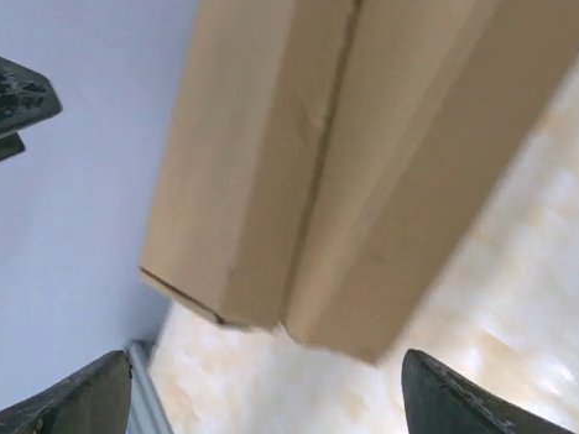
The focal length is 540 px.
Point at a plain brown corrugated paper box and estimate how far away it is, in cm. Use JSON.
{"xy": [464, 53], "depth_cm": 19.7}
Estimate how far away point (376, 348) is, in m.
0.28
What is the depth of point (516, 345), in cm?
22.8
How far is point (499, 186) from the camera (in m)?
0.25
